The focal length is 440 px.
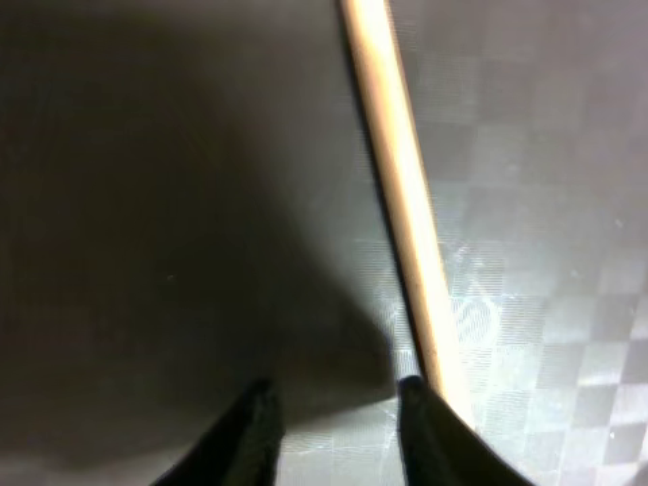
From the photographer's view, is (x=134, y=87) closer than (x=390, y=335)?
Yes

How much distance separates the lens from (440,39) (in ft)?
0.27

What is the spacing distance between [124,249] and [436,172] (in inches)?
2.48

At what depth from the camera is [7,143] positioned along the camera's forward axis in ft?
0.25

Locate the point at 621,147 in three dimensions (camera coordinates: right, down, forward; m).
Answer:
(0.066, -0.021, 0.095)

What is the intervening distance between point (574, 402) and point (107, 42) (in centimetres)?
13.1

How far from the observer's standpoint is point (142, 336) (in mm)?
88

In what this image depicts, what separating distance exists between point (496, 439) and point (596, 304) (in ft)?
0.14

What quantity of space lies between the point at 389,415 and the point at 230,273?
0.04 meters

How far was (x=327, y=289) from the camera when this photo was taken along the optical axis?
0.302 feet

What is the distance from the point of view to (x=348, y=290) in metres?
0.09

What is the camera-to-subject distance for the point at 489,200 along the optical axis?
0.09 m

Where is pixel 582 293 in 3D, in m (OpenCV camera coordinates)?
(0.062, 0.012, 0.103)

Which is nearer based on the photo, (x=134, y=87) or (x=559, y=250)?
(x=134, y=87)

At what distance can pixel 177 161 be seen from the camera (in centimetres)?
8.1

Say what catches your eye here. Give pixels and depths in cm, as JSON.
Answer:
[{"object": "dark brown serving tray", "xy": [100, 203], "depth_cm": 8.1}, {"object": "wooden chopstick", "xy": [400, 203], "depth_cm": 8.8}]

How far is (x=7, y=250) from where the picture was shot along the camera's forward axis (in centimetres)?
8.0
